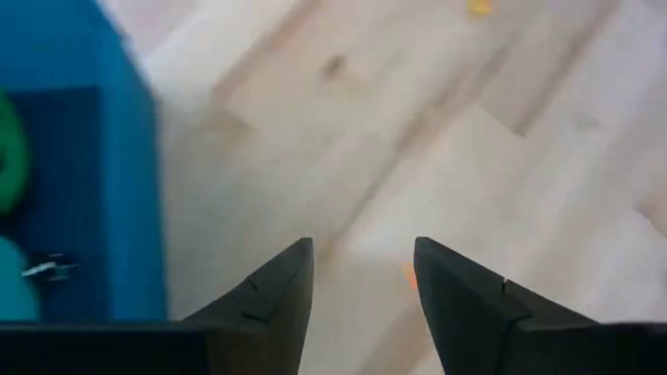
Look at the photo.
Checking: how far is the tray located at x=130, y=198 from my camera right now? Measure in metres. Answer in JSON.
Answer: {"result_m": 0.154}
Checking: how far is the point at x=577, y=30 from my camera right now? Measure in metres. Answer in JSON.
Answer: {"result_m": 0.243}
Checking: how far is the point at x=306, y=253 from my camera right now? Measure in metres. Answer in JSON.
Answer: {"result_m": 0.091}
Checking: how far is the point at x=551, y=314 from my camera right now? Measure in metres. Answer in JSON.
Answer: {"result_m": 0.060}
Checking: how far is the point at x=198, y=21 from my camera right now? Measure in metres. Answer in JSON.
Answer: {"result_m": 0.215}
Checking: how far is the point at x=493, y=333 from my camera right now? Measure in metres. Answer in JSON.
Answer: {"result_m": 0.064}
